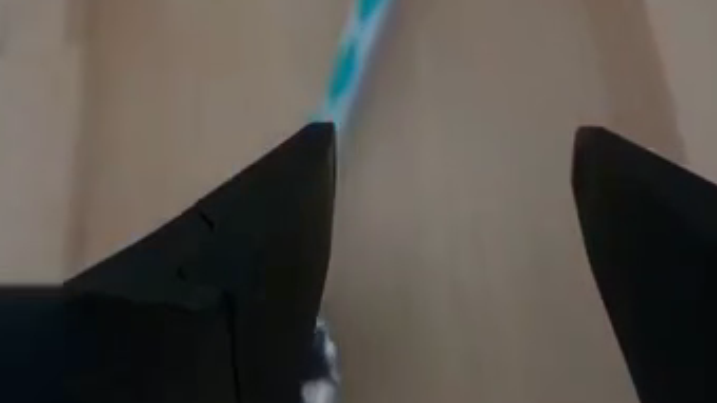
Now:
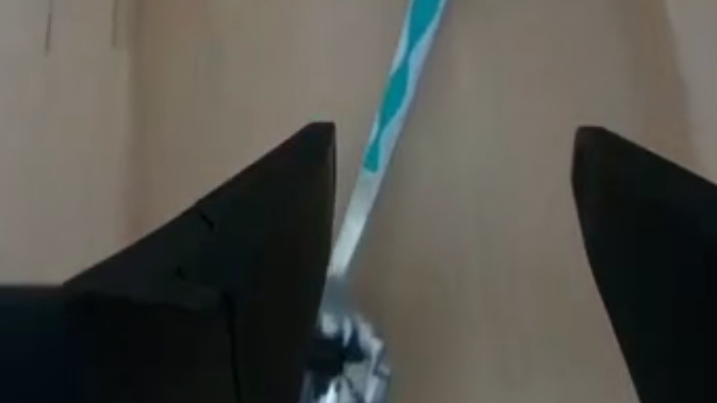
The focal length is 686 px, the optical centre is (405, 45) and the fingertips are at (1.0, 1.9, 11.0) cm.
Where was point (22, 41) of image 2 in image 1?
out of view
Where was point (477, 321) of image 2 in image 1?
[440, 317]
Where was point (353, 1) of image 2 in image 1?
out of view
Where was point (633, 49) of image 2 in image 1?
[600, 20]
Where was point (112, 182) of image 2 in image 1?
[57, 183]
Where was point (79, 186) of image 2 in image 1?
[23, 189]
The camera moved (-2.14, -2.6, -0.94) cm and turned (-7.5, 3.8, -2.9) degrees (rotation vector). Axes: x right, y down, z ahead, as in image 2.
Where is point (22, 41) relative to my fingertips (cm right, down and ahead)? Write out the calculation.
Match in image 1: out of view, so can't triangulate
Depth by eye ≈ 17.0 cm
Right of the camera = (x - centre x) · depth / focal length = (22 - 405) · 17.0 / 686 = -9.5 cm
Down from the camera = (y - centre y) · depth / focal length = (41 - 45) · 17.0 / 686 = -0.1 cm
From the fingertips = (right, down, depth) - fingertips = (-9.5, -0.1, 17.0) - (1.0, 1.9, 11.0) = (-10.5, -2.0, 6.0) cm
Is that point where the fingertips would close? no
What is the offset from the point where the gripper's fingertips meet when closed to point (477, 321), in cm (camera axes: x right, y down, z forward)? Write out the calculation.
Match in image 1: (440, 317)
Lens distortion: small
Corrected for the turn = (440, 317) rotated by (7.5, -3.8, 2.9) degrees = (383, 218)
Shift in y = 218 - 321 = -103 px
Pixels from centre = 218 - 45 = 173 px
Depth = (focal length · move down - pixels from centre · move ahead) / shift = (686 · (-2.6) - 173 · (-0.94)) / (-103) = (-1783.6 - (-162.62)) / (-103) = -1620.98 / (-103) = 15.7 cm
Right of the camera = (x - centre x) · depth / focal length = (477 - 405) · 15.7 / 686 = 1.6 cm
Down from the camera = (y - centre y) · depth / focal length = (321 - 45) · 15.7 / 686 = 6.3 cm
From the fingertips = (right, down, depth) - fingertips = (1.6, 6.3, 15.7) - (1.0, 1.9, 11.0) = (0.6, 4.4, 4.7) cm
Is that point where the fingertips would close? no
